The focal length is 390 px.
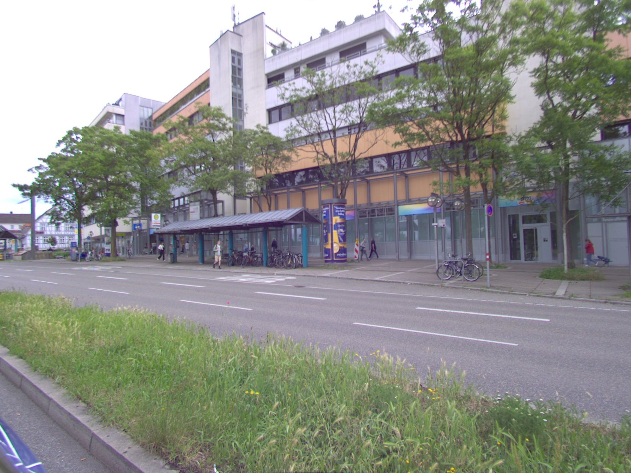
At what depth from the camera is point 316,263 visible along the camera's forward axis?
28.9 meters

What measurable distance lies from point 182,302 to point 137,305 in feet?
3.70

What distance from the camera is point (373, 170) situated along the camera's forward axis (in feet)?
109

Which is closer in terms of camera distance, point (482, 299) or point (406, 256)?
point (482, 299)

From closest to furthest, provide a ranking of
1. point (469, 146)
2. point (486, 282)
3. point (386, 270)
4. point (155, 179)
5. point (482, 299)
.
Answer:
point (482, 299) < point (486, 282) < point (469, 146) < point (386, 270) < point (155, 179)

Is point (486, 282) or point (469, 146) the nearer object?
point (486, 282)

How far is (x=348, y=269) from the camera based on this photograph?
76.2ft

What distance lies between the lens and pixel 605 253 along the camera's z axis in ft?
76.7

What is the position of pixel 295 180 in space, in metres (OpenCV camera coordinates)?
(-2.02, -5.65, 40.85)

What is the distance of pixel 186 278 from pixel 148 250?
3532 centimetres

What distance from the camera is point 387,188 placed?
104ft

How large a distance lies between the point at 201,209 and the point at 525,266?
35.1m

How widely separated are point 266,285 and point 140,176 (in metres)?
24.6

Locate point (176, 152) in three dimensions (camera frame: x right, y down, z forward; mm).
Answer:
(-13090, -7698, 36898)

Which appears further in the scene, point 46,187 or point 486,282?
point 46,187

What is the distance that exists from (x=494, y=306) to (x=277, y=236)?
28849 mm

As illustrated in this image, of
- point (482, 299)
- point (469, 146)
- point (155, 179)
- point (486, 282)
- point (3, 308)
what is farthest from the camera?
point (155, 179)

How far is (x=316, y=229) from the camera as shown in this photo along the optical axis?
3580 cm

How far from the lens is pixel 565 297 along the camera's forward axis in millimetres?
11961

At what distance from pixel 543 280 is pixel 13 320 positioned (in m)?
17.1

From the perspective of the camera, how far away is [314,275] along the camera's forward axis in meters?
20.5

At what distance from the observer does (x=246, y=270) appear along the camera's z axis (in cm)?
2489

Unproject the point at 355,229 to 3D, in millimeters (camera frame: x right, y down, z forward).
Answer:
(3136, -534, 30442)
